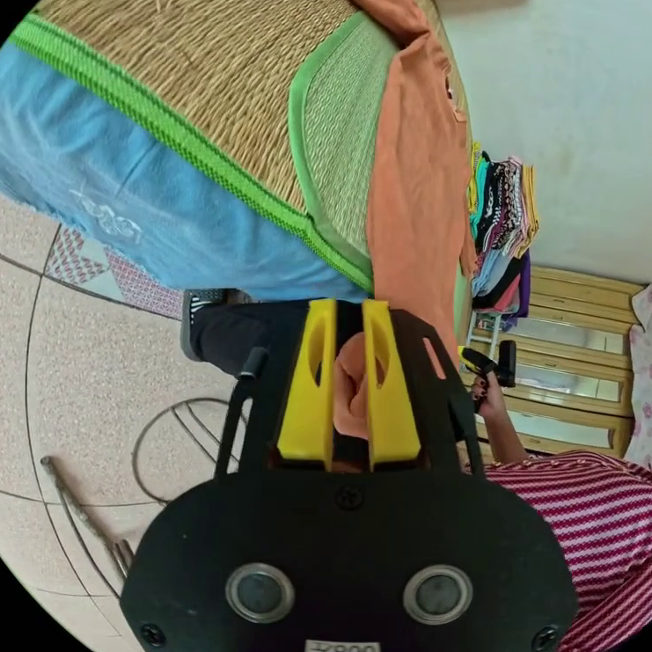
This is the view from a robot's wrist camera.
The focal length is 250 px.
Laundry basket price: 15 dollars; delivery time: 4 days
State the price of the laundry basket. 15 dollars
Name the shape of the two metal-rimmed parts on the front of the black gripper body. Round
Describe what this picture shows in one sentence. A black gripper with yellow jaws holds part of an orange garment beside a bed covered with a woven mat, while a person in a striped top stands to the right.
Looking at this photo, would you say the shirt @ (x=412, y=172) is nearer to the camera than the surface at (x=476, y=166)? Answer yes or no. yes
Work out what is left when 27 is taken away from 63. Taking 27 away from 63 leaves 36.
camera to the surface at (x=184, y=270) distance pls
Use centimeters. 30.1 cm
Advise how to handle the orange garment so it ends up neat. Lay it flat, smooth it, then fold
